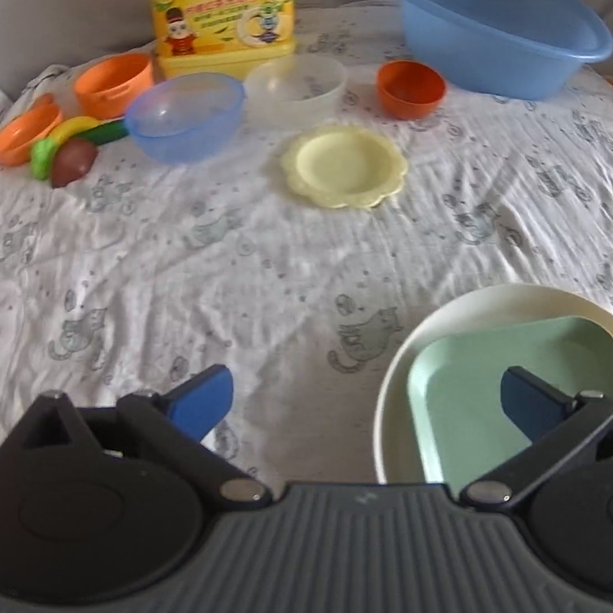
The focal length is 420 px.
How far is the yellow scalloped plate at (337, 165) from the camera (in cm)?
32.9
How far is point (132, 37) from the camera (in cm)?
45.1
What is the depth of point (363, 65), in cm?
42.0
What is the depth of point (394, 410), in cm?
20.0
